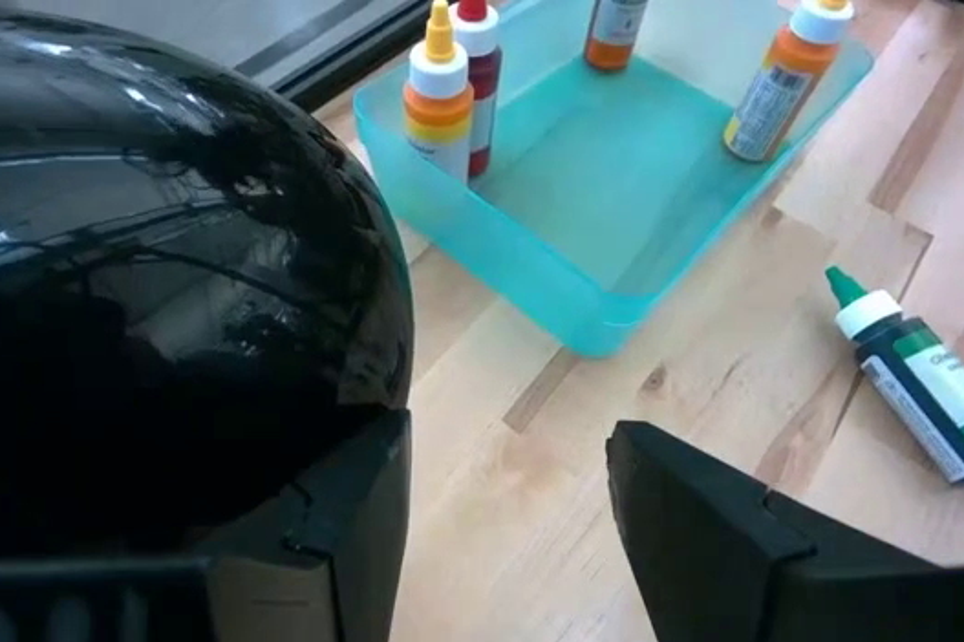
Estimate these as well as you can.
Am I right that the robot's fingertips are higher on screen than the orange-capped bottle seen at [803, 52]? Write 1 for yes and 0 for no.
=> 0
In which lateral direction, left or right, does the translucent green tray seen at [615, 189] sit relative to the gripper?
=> right
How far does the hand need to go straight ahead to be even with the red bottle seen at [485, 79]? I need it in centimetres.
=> 23.6
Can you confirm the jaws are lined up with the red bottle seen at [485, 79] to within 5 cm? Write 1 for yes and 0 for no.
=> 0
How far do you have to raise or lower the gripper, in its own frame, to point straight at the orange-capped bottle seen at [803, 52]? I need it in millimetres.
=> up: 91
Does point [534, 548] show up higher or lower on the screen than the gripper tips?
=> lower
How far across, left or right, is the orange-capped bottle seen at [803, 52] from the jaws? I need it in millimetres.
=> right: 175
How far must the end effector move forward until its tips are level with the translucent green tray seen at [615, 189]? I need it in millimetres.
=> 278
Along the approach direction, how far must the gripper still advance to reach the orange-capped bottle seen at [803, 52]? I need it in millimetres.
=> 254
